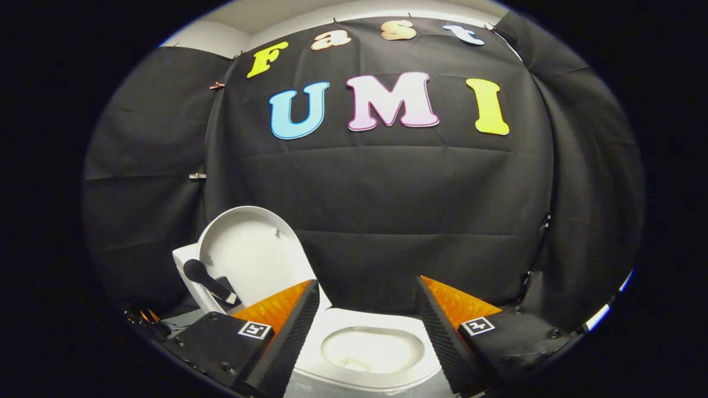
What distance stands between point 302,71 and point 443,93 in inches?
28.59

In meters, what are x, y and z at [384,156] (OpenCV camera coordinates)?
(0.118, -0.191, 0.731)

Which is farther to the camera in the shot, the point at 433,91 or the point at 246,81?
the point at 246,81

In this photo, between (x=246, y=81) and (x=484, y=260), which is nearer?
(x=484, y=260)

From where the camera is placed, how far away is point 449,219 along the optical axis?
0.69m

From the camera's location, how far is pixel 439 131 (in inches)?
25.90

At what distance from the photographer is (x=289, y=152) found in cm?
83.4

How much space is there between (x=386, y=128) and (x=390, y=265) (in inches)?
26.12

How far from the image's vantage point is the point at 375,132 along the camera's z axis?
0.73m

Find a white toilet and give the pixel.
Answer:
(367,352)

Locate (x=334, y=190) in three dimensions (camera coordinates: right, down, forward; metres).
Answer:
(-0.082, -0.040, 0.801)

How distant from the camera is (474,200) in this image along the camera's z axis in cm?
65.5

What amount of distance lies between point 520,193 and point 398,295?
780 mm

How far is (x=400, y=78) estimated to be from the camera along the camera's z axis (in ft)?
2.16

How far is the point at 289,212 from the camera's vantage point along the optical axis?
2.850 ft

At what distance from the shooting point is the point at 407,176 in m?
0.72

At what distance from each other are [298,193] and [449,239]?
0.69 meters
